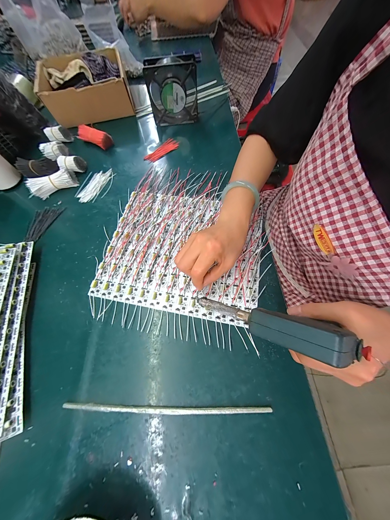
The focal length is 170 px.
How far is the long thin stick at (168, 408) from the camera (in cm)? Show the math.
Opposite edges: (65, 408), (272, 411)
Actual size: about 28.0 cm
Size in pixels = sqrt((272 - 65)^2 + (411 - 408)^2) = 207 px
Depth = focal length * actual size / size in pixels = 170 * 28.0 / 207 = 23.0 cm
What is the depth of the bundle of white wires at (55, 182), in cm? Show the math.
Opposite edges: (29, 191), (76, 177)
Actual size: about 11.2 cm
Size in pixels = sqrt((76 - 29)^2 + (191 - 177)^2) = 49 px
Depth = focal length * actual size / size in pixels = 170 * 11.2 / 49 = 38.9 cm
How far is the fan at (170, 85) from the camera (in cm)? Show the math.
Opposite edges: (170, 55), (170, 125)
Actual size: about 17.8 cm
Size in pixels = 125 - 55 = 70 px
Depth = focal length * actual size / size in pixels = 170 * 17.8 / 70 = 43.2 cm
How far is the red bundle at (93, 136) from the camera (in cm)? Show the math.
Opposite edges: (77, 129), (113, 145)
Actual size: about 10.2 cm
Size in pixels = sqrt((113 - 77)^2 + (145 - 129)^2) = 39 px
Depth = focal length * actual size / size in pixels = 170 * 10.2 / 39 = 44.5 cm
